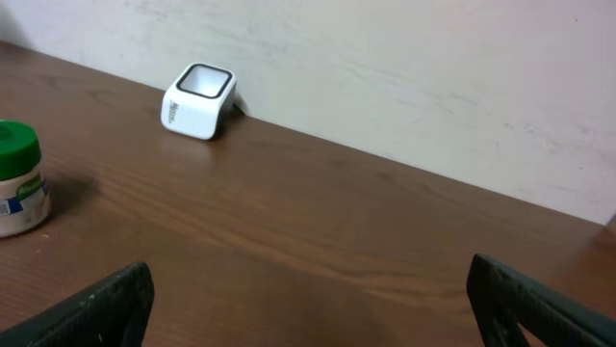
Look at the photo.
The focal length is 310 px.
<question>Tell me how far into the scene the point at (110, 205) sits, measured from the camera. Use a full sentence.</question>
<answer>Looking through the camera, the point at (110, 205) is about 0.331 m away.</answer>
<question>Measured from the camera, is the point at (542, 192) farther than the point at (533, 50)? Write 1 for yes and 0 for no.</question>
<answer>1</answer>
<question>How far back from the lens is the point at (260, 105)? Use a full sentence.</question>
<answer>Along the camera's viewing axis, the point at (260, 105) is 0.613 m out.</answer>
<question>Q: distance between the point at (110, 205) and the point at (542, 192)? Use a full sentence.</question>
<answer>The direct distance between the point at (110, 205) and the point at (542, 192) works out to 0.719 m.</answer>
<question>I want to know how far the point at (96, 106) is from the camera. Use a full sentence.</question>
<answer>The point at (96, 106) appears at a camera distance of 0.506 m.</answer>
